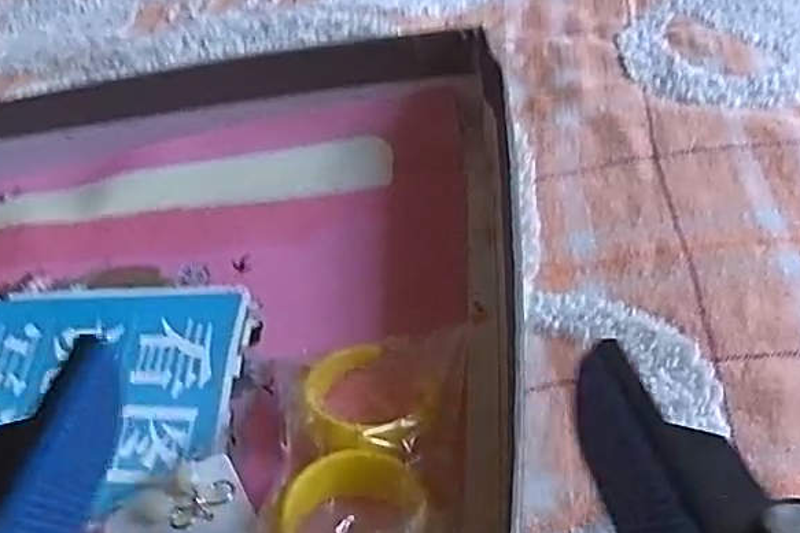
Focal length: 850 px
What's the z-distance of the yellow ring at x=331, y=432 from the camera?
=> 19.5 cm
